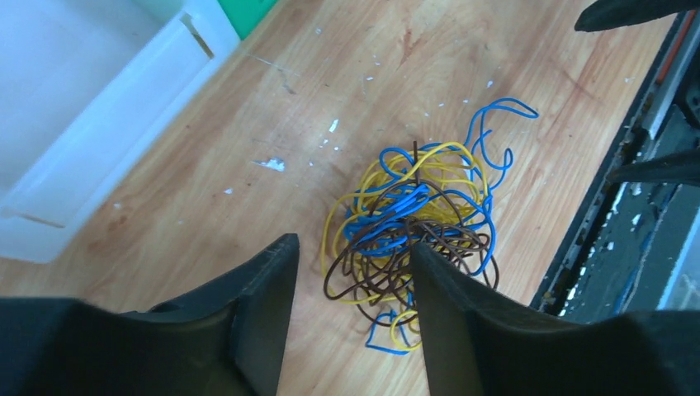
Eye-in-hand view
depth of the spot at x=166, y=94
A rough figure will do.
about 142mm

The spot at x=564, y=225 — depth? A rough figure will do.
about 296mm

Distance of the spot at x=177, y=309 relative to the spot at x=352, y=86? A rough figure will do.
about 173mm

distance camera the spot at x=545, y=88
A rough figure will do.
about 280mm

What is the depth separation between the spot at x=177, y=309 and the spot at x=73, y=228, the farther of the two? A rough figure will do.
about 64mm

Estimate the distance between the camera and the spot at x=524, y=372. A rough figure will do.
about 54mm

